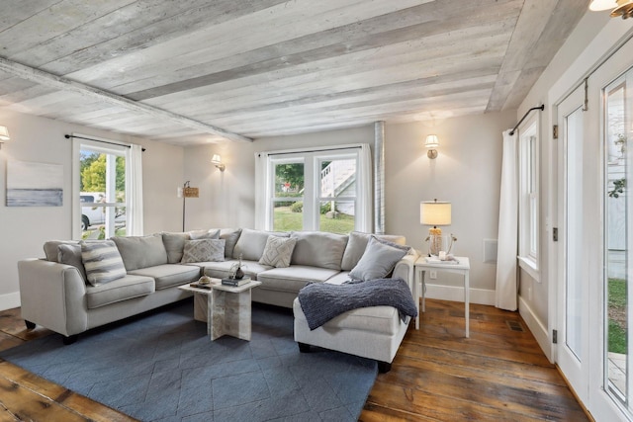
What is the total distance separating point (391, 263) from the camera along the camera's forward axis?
9.52 ft

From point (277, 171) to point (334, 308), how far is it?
326cm

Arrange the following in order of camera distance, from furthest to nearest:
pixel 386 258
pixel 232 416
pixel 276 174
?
pixel 276 174
pixel 386 258
pixel 232 416

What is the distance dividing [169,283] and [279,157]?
253 cm

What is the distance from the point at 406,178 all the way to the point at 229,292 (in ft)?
8.89

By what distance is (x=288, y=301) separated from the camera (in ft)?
10.9

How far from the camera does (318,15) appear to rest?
69.8 inches

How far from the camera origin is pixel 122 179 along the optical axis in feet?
16.0

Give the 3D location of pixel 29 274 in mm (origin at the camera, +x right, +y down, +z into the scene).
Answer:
(-2729, 601, 2844)

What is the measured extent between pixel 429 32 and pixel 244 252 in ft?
11.0

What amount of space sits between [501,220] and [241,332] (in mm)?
3102

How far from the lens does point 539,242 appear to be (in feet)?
8.57

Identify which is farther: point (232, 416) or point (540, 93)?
point (540, 93)

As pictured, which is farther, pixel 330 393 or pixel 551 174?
pixel 551 174

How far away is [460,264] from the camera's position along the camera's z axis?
2914 mm

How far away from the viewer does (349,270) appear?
3553 mm

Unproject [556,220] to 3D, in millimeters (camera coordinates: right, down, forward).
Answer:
(1815, 75, 2266)

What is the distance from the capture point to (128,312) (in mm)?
3025

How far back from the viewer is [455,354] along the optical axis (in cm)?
247

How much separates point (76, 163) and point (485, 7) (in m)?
4.96

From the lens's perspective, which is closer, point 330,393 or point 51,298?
point 330,393

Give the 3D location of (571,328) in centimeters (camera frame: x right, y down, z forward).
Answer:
(177, 82, 208)

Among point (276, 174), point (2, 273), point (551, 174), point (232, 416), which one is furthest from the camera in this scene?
point (276, 174)
